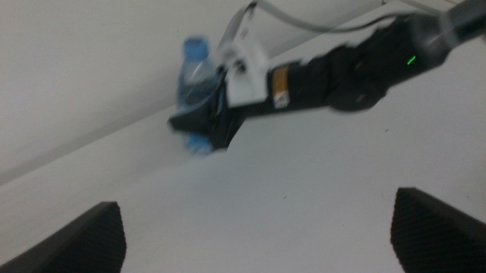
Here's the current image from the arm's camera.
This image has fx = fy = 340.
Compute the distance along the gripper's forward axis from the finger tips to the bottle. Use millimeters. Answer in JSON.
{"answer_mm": 328}
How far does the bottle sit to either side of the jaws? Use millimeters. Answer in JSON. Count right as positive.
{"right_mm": -59}
